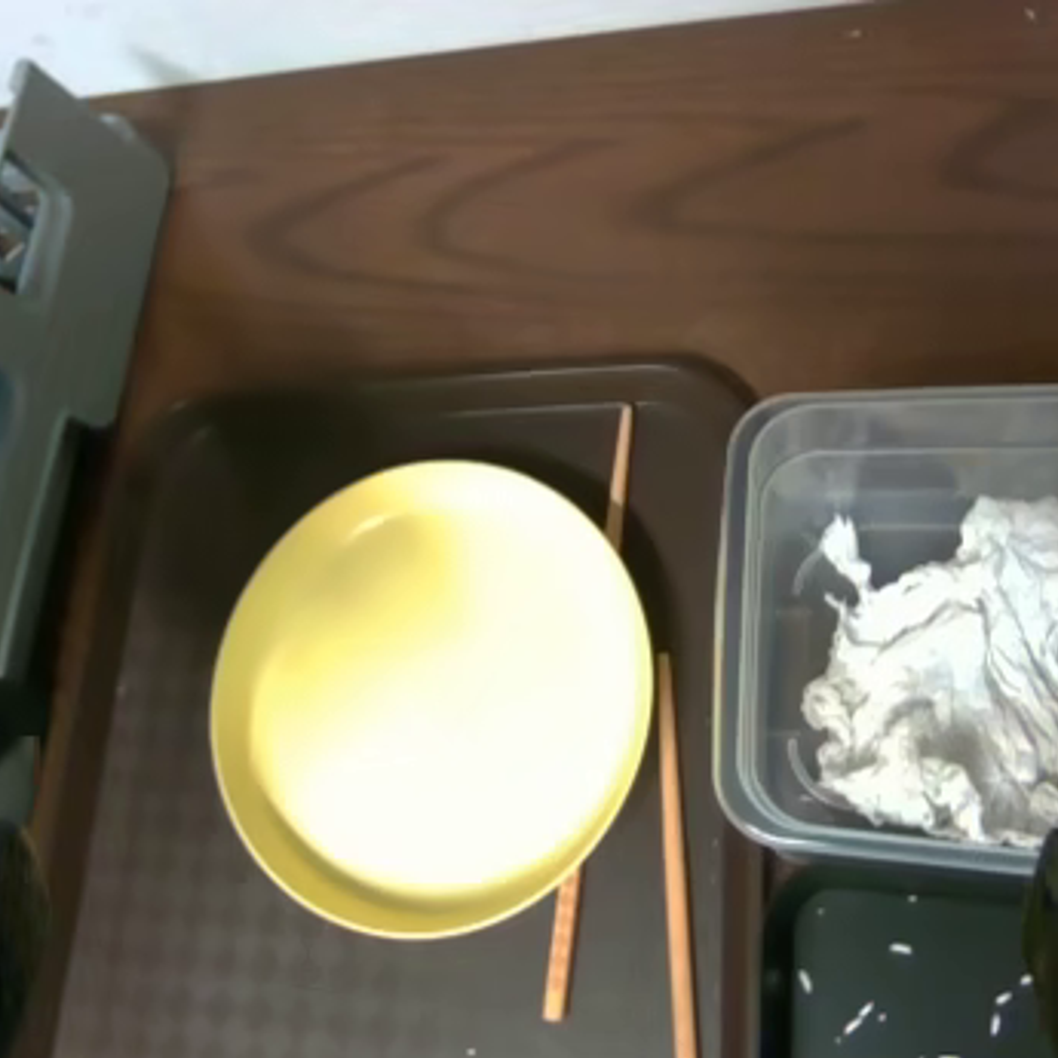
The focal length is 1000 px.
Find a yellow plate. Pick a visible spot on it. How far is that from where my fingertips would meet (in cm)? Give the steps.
Where the fingertips would meet: pixel (519, 913), depth ≈ 9.5 cm
Yellow plate: pixel (430, 691), depth ≈ 40.8 cm
Forward = object depth - fingertip depth = 40.8 - 9.5 = 31.3 cm
Right of the fingertips ≈ -3.7 cm
Down from the fingertips ≈ 2.4 cm
Straight-line distance = √(forward² + right² + down²) = √(31.3² + (-3.7)² + 2.4²) = 31.6 cm
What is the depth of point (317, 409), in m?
0.463
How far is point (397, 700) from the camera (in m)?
0.411
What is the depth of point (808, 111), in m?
0.443
